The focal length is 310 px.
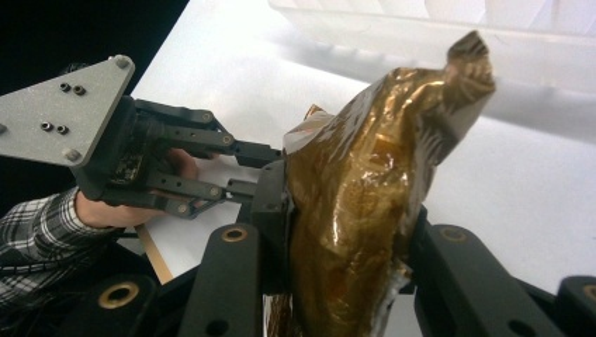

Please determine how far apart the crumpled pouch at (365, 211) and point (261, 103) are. roughly 23.0 cm
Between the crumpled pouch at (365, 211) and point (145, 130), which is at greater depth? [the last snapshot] point (145, 130)
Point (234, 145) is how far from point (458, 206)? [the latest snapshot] roughly 14.4 cm
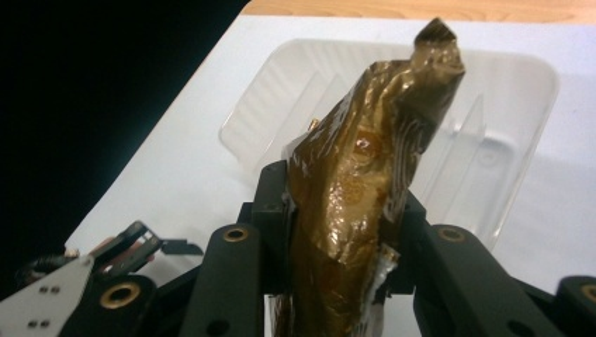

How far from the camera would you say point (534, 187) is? roughly 23.6 cm
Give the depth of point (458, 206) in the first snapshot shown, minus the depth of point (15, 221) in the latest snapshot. -31.8 cm
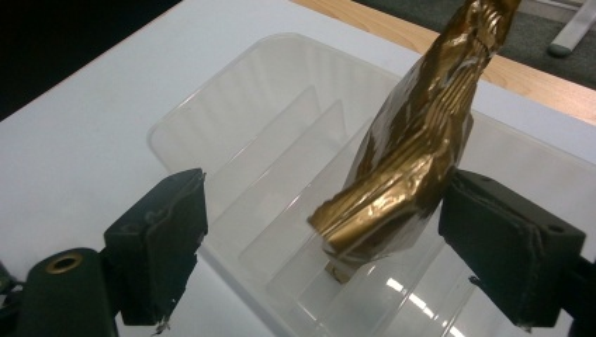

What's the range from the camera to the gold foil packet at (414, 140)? roughly 8.1 cm
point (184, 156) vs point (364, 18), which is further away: point (364, 18)
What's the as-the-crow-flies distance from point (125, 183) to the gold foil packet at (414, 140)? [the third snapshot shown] roughly 28.3 cm
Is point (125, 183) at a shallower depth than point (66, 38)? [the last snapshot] yep
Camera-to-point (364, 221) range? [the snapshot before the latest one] roughly 6.5 cm
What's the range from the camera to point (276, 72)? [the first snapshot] roughly 27.7 cm
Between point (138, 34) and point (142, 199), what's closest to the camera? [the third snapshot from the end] point (142, 199)
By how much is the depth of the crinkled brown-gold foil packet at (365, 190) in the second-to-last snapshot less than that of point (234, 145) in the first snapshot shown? 14.7 cm
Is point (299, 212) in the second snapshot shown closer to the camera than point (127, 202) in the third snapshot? yep
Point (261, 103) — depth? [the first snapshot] roughly 27.7 cm
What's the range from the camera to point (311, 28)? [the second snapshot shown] roughly 45.5 cm
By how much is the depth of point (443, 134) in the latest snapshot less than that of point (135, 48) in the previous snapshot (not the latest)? 44.7 cm
